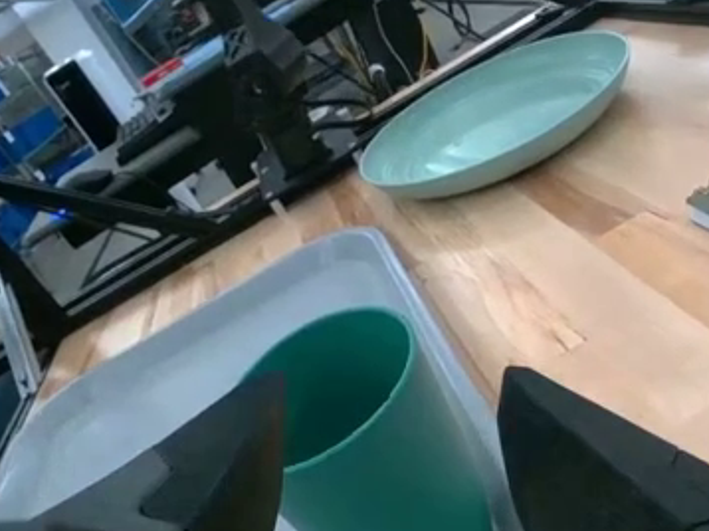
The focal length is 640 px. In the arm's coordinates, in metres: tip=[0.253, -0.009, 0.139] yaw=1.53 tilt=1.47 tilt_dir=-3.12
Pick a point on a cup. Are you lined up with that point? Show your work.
Cup: pixel (367, 452)
Spot straight below the gripper: below the image
Offset right in the image ≈ -0.036 m
Offset up in the image ≈ 0.067 m
Image right, in the arm's axes = (cos(yaw), sin(yaw)) = (cos(1.53), sin(1.53)) = (0.041, 0.999)
Image up, in the arm's axes = (-sin(yaw), cos(yaw)) = (-0.999, 0.041)
Move = offset right × image right + offset up × image up = -0.036 × (0.041, 0.999) + 0.067 × (-0.999, 0.041) = (-0.068, -0.033) m
New position = tip + move = (0.253, -0.009) + (-0.068, -0.033) = (0.185, -0.042) m
Length of the move = √((-0.068)² + (-0.033)²) = 0.076 m
Lined up (within 0.02 m)? 0.076 ≥ 0.02, so no
